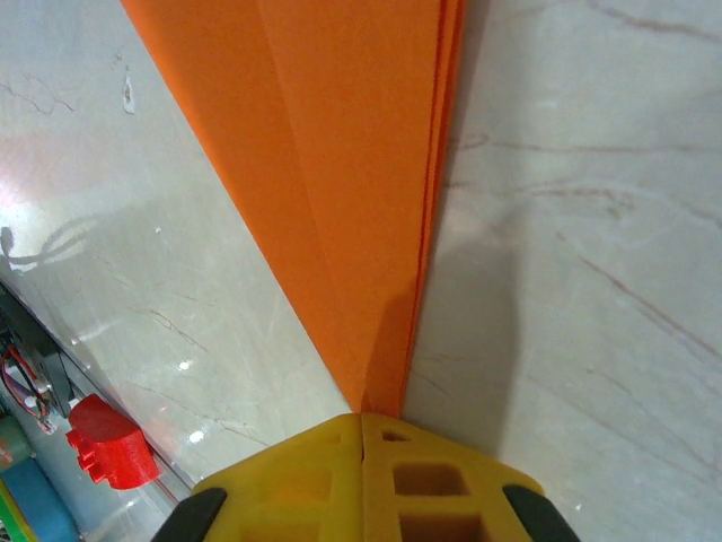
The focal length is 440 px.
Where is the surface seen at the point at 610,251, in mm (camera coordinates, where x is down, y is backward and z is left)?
(-2, -51, -29)

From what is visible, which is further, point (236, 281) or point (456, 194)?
point (236, 281)

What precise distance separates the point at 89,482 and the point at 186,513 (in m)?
0.457

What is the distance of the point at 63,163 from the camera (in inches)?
5.95

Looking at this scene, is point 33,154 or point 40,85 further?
point 33,154

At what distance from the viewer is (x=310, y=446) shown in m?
0.077

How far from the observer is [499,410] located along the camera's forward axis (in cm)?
7.0

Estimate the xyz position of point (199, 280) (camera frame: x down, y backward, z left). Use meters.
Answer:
(0.002, -0.119, 0.042)

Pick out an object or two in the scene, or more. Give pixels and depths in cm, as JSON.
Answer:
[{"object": "folded orange paper", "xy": [340, 169], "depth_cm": 6.8}]

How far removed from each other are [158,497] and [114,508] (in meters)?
0.174

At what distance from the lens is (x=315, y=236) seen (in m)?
0.079

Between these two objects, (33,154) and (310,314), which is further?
(33,154)

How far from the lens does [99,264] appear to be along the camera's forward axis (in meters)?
0.166

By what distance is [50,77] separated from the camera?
0.433 feet

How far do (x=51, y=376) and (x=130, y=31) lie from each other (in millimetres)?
266

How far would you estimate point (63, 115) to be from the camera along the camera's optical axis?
0.136 m

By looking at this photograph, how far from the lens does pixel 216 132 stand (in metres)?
0.086

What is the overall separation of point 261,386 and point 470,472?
0.219 feet
